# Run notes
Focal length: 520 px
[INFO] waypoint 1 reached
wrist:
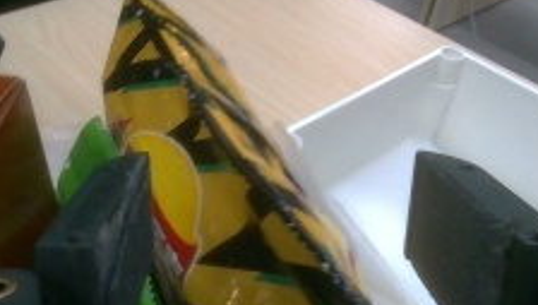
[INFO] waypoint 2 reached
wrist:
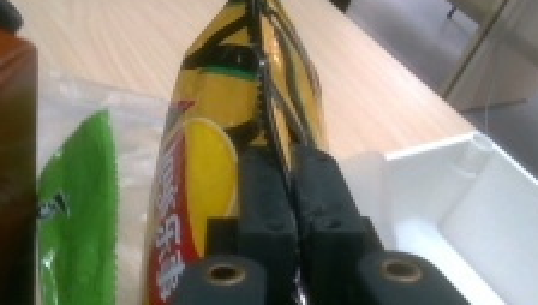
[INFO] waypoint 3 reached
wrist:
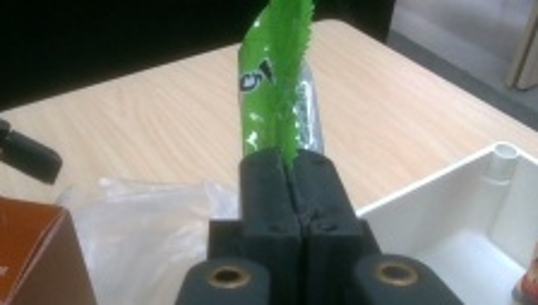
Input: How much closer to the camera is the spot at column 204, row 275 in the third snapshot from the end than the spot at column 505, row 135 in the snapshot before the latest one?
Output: 178.6 cm
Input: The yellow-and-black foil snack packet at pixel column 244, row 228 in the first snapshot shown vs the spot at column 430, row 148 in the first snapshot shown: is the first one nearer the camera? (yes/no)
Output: Yes
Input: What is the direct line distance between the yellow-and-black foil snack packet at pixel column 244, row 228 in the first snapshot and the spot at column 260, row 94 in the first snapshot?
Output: 35.9 cm
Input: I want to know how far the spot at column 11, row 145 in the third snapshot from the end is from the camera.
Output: 15.5 cm
